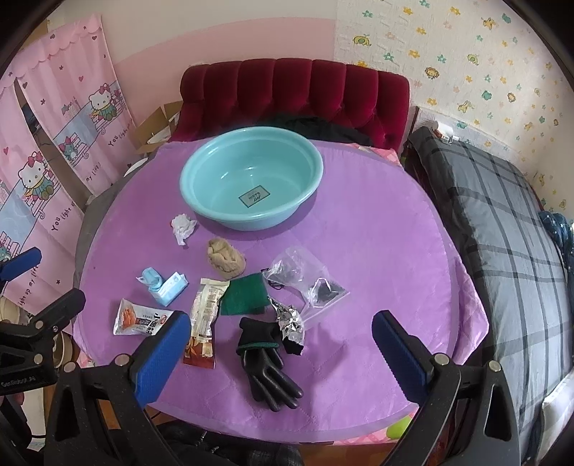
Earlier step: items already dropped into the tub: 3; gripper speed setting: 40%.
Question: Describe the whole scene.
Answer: A purple-covered surface with a dark red tufted backrest behind it holds a teal tub and scattered items such as wrappers, crumpled tissue, a plastic bag and a black glove. Pink Hello Kitty curtains hang on the left, and grey plaid fabric covers a surface on the right. Black robot arms with blue-tipped grippers reach in from the bottom and left edges.

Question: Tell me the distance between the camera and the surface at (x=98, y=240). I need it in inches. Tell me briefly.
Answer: About 16.2 in from the camera.

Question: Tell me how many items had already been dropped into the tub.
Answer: 3 items had already been dropped into the tub.

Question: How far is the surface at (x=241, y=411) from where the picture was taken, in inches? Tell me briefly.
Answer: Looks like 10.5 in.

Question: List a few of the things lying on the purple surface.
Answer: Teal tub, black glove, crumpled tissue, clear plastic bag

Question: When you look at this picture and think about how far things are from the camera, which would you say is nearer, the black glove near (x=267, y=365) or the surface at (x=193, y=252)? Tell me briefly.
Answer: Should be the black glove near (x=267, y=365).

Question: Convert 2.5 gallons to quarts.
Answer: 10 quarts

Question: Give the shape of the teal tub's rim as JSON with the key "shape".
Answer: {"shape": "round"}

